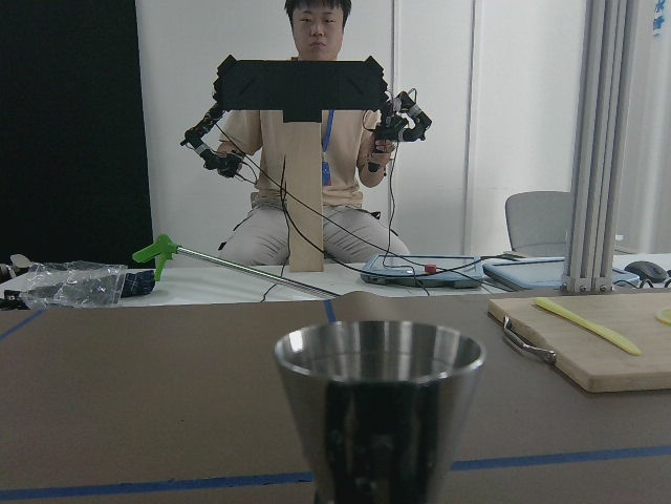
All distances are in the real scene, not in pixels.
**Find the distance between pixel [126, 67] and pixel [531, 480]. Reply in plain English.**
The Euclidean distance from pixel [126, 67] to pixel [531, 480] measures 2.48 m.

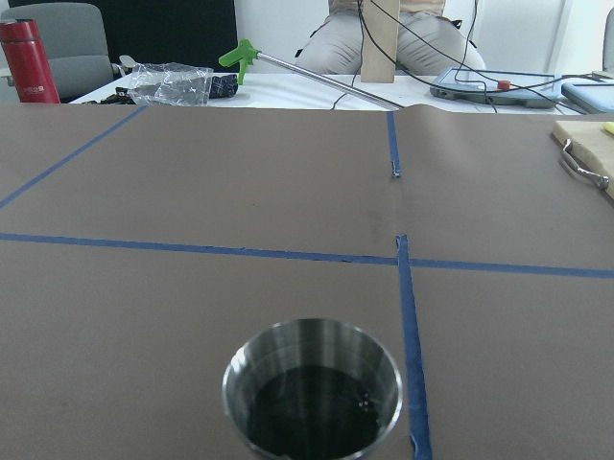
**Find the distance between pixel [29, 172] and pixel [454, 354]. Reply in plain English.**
The Euclidean distance from pixel [29, 172] to pixel [454, 354] measures 0.50 m.

